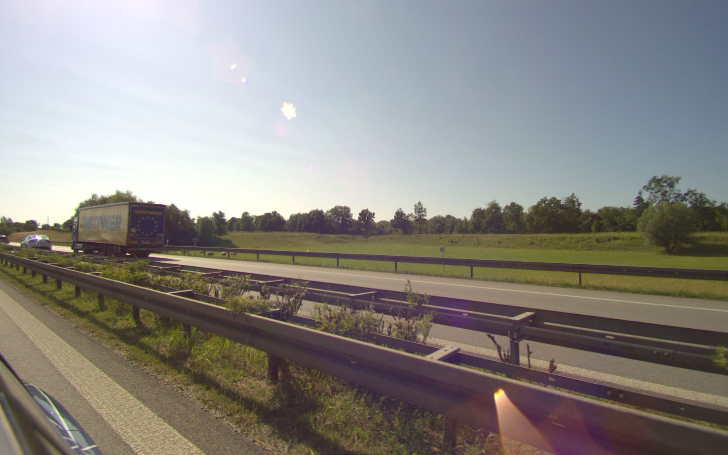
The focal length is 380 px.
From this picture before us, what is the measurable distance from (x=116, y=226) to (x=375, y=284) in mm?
25211

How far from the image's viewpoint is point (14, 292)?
32.9 feet

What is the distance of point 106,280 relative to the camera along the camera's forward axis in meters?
10.9

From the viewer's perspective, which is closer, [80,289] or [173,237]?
[80,289]

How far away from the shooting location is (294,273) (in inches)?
677

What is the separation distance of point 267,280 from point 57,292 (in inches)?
240

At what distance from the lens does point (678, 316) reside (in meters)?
7.50

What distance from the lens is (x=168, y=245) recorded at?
27.6 metres

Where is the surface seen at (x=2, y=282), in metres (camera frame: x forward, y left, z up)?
(12.49, 11.77, -1.80)

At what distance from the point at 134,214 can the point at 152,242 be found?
225 centimetres

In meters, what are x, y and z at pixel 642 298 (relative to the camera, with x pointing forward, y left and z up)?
(10.20, -7.66, -1.90)

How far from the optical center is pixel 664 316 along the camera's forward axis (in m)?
7.62

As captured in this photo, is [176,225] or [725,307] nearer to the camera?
[725,307]

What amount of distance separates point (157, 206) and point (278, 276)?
1591cm

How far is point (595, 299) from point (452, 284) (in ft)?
14.1

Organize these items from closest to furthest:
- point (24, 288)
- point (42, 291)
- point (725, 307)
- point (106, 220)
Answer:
point (725, 307), point (42, 291), point (24, 288), point (106, 220)

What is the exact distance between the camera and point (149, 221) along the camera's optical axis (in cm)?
2636

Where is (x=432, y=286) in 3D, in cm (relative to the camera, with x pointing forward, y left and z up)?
(1227, -241, -192)

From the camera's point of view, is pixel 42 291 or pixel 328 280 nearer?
pixel 42 291

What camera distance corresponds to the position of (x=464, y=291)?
36.9ft

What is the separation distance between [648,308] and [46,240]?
42.6 meters

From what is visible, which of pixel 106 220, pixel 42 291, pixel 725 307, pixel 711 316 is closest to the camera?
pixel 711 316

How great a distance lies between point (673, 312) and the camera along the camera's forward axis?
792cm
